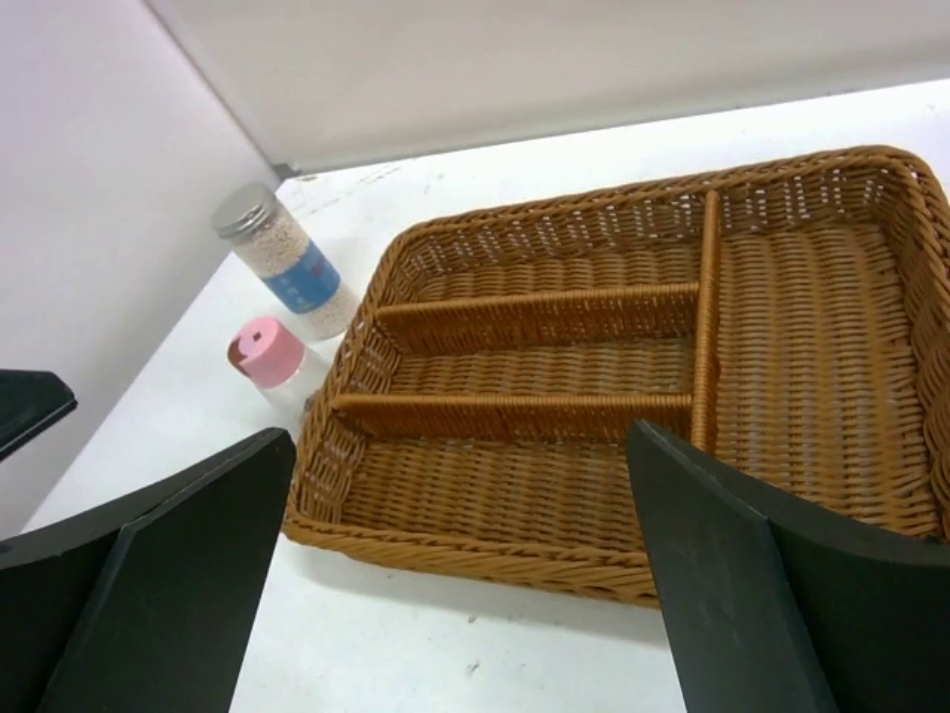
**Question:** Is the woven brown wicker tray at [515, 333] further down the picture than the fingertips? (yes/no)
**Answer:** No

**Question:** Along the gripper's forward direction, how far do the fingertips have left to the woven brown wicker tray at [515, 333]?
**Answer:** 22.2 cm

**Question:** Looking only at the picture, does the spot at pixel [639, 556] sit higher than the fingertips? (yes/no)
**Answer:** No

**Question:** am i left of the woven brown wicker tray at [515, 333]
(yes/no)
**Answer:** Yes

